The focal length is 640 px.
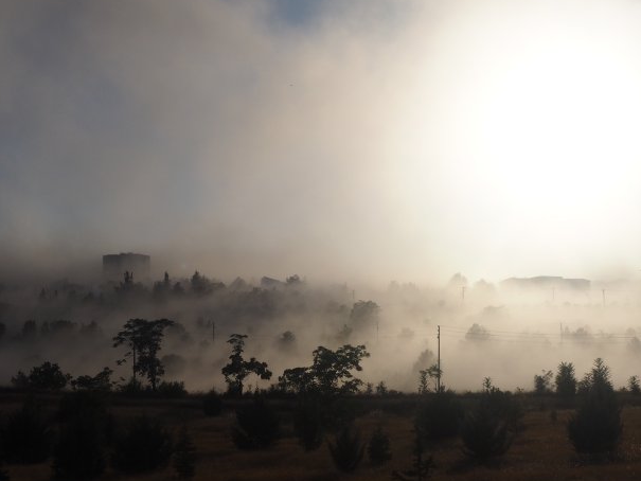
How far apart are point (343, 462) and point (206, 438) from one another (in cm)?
2043

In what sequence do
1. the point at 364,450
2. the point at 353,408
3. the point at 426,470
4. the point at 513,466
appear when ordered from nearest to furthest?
the point at 426,470, the point at 513,466, the point at 364,450, the point at 353,408

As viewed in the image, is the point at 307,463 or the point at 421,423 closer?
the point at 307,463

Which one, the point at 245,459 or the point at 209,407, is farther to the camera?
the point at 209,407

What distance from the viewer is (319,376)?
2686 inches

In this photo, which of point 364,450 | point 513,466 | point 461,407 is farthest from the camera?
point 461,407

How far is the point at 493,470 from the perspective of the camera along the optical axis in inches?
1187

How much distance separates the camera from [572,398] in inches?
2607

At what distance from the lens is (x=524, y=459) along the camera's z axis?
33100mm

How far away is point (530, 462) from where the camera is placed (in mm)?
32187

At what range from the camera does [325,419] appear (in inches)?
2099

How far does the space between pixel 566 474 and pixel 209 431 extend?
32448 millimetres

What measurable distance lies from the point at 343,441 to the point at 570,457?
37.5 ft

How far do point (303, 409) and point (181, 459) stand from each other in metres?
12.4

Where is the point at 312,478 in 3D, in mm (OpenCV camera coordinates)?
(-385, 11212, 30763)

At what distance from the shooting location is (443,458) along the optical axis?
1377 inches

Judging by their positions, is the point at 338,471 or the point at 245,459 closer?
the point at 338,471

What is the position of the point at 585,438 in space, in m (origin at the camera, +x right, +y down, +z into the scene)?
(13.48, 10.08, 33.06)

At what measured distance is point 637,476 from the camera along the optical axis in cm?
2612

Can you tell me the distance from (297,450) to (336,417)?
11985mm

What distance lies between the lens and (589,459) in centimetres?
3141

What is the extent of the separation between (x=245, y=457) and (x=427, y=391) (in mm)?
19031

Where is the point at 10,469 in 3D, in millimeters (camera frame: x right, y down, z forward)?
(-18043, 13373, 38169)
